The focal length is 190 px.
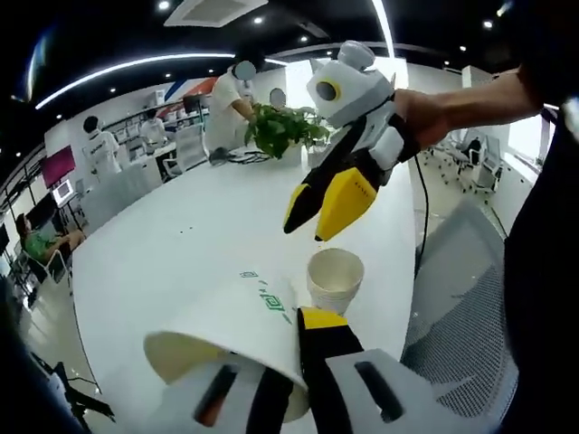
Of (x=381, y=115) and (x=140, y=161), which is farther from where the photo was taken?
(x=140, y=161)

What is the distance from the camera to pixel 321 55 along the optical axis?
13.386ft

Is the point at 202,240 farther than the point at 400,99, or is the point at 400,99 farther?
the point at 202,240

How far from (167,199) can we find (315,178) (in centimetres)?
80.0

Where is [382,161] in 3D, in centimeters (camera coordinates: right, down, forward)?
(6.0, -3.7, 11.8)

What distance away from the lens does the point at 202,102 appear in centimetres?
327.2

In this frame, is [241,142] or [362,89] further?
[241,142]

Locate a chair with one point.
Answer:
(469, 298)

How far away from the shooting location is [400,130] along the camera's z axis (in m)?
0.127

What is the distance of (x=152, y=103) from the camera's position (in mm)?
3324

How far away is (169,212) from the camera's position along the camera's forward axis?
625mm

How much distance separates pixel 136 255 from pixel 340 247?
58.8 centimetres

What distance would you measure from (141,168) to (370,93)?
1.128m

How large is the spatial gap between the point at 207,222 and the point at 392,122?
1.792 feet

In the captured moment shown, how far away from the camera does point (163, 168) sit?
229.6cm

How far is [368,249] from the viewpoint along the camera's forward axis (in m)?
0.404

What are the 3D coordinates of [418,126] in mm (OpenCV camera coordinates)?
(142, -103, 167)

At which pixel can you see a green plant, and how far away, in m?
(282, 128), 0.737 m

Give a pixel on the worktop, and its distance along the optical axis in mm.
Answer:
[181,244], 462 mm

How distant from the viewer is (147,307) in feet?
0.939
